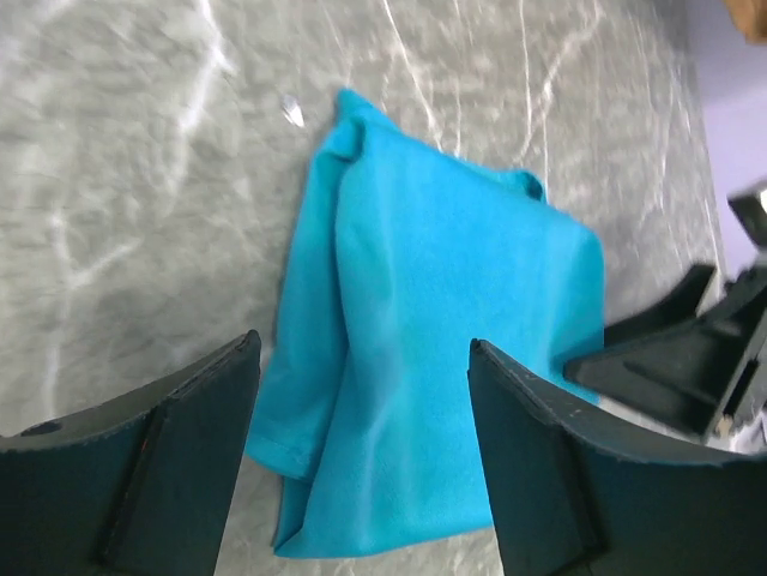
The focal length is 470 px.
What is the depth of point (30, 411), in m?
0.154
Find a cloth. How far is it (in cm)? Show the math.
Pixel: (424, 251)
Edges: (392, 547), (478, 167)
Size in pixels = √((478 − 392)² + (547 − 167)²) = 390 px
Real size ≈ 19.7 cm
Depth = focal length × real size / size in pixels = 470 × 19.7 / 390 = 23.7 cm
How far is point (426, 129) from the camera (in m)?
0.278
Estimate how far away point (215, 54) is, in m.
0.201
